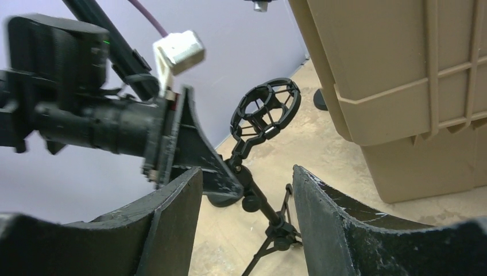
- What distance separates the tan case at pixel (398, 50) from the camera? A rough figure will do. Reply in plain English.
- Around 14 cm.
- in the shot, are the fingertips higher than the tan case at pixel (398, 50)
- No.
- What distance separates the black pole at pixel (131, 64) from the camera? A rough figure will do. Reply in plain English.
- Around 35 cm.
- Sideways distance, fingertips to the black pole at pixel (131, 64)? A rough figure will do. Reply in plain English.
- My estimate is 16 cm to the left.
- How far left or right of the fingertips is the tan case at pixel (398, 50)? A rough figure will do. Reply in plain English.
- Roughly 9 cm to the right for the tan case at pixel (398, 50).
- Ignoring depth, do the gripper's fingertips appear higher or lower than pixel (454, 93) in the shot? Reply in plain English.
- In the shot, the gripper's fingertips appear lower than pixel (454, 93).
